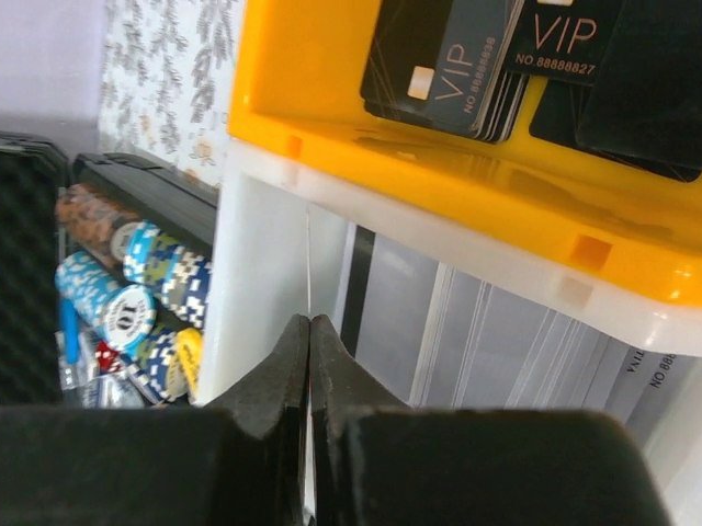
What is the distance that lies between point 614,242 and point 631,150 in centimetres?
7.3

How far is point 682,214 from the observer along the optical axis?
144mm

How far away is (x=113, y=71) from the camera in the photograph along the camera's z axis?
0.361 metres

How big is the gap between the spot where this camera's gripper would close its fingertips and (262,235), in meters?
0.054

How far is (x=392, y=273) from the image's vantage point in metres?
0.224

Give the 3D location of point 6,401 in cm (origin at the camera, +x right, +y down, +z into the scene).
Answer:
(-29.8, 12.0, 38.3)

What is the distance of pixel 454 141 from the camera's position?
191 mm

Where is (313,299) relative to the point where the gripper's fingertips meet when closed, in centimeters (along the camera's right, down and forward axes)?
(-0.6, -0.2, 8.5)

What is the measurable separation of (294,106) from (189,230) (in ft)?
0.320

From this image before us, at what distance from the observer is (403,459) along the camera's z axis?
0.032 m

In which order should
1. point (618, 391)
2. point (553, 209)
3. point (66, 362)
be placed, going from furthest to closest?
point (66, 362) → point (618, 391) → point (553, 209)

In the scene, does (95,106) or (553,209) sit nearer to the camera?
(553,209)

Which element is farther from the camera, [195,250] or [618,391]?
[195,250]

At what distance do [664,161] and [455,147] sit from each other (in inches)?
2.62

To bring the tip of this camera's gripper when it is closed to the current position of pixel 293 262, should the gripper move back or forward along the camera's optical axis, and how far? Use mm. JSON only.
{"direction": "forward", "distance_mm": 60}

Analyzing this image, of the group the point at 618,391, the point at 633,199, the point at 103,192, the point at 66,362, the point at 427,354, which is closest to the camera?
the point at 633,199

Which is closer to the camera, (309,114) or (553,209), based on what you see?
(553,209)

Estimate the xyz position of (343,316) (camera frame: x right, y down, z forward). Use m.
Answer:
(-0.004, 0.028, 0.248)

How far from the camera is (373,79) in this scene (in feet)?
0.638

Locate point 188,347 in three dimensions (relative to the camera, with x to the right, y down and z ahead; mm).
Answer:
(-85, 44, 239)

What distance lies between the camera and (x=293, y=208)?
195 mm

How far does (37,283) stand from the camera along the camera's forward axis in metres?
0.354

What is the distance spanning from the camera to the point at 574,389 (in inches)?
7.29

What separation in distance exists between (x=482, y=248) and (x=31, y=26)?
1.271 feet

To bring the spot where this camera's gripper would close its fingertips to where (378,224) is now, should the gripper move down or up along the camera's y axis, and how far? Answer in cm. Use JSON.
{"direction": "up", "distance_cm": 3.1}

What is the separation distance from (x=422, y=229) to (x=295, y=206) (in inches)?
3.23

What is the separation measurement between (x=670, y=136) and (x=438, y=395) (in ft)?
0.438
